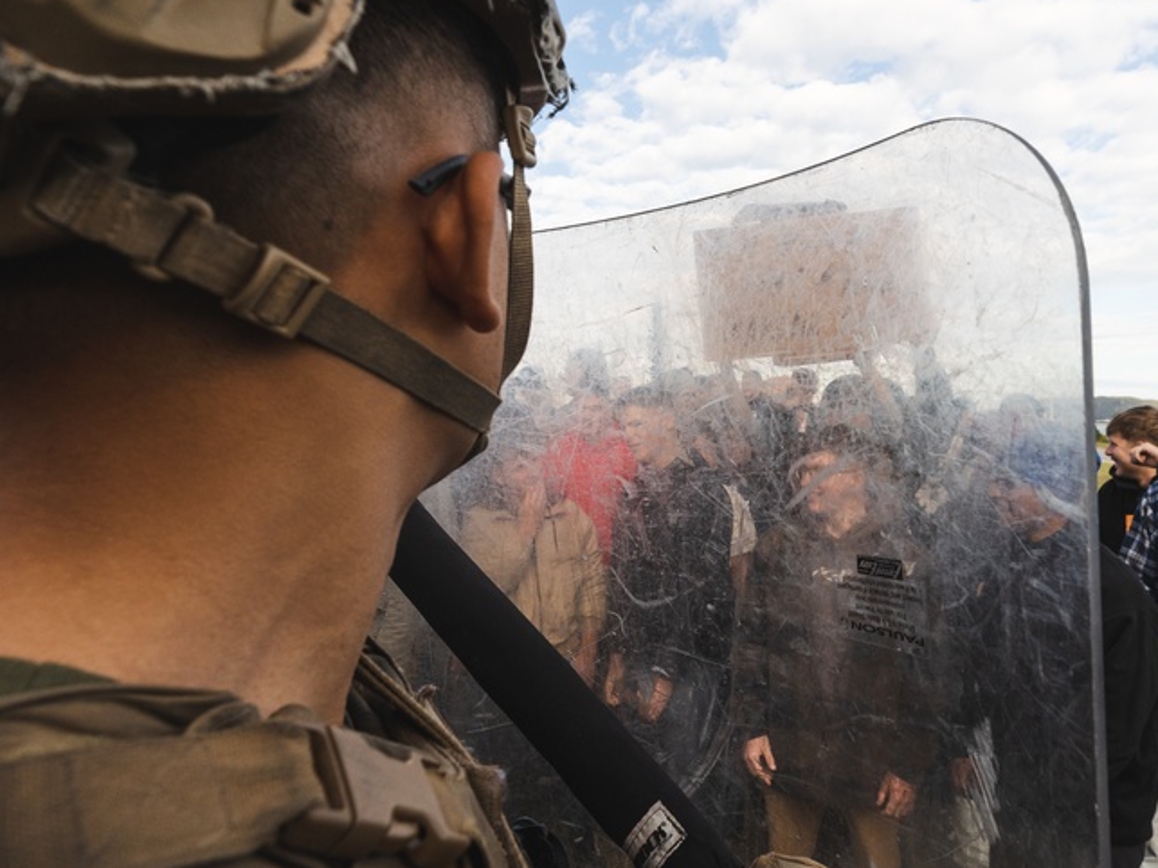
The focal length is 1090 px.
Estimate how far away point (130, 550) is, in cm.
36.0
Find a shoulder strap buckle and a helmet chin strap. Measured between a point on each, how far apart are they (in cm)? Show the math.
Shoulder strap buckle: at (373, 804), depth: about 34.2 cm
Helmet chin strap: at (290, 278), depth: about 36.6 cm
Gap across the image: about 17.2 cm
Depth gap = 36.6 - 34.2 = 2.4 cm
Total distance = sqrt(gap across the image^2 + depth gap^2) = sqrt(17.2^2 + 2.4^2) = 17.4 cm
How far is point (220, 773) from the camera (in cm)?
32.3
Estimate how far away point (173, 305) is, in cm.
36.5
